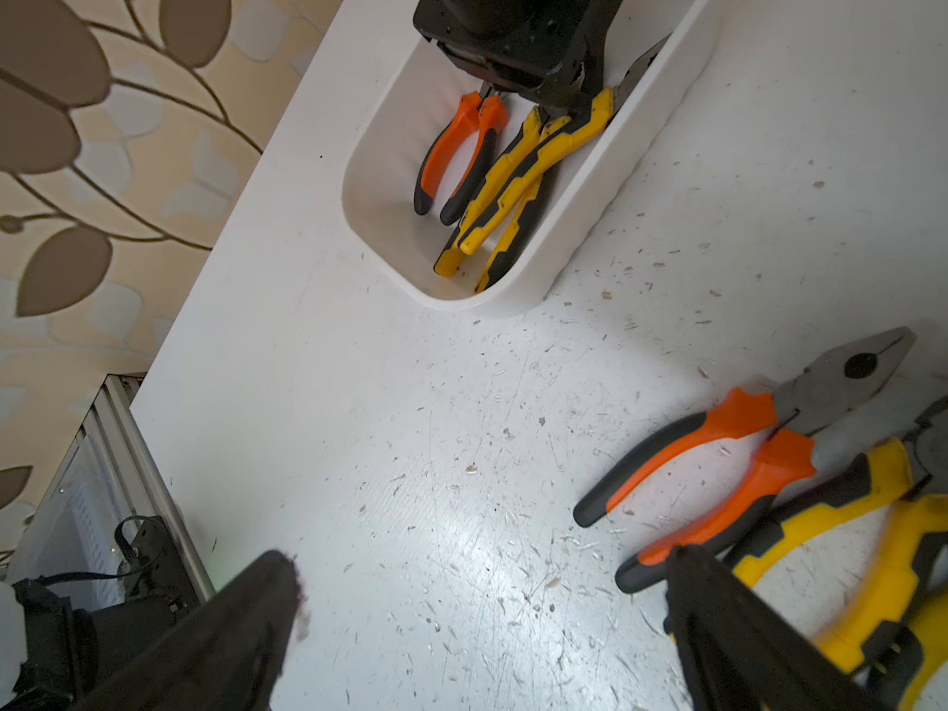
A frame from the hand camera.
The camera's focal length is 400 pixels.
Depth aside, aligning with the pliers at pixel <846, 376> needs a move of 15.9 cm right and 0.1 cm up.
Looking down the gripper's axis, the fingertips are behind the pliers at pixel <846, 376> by 8.7 cm.
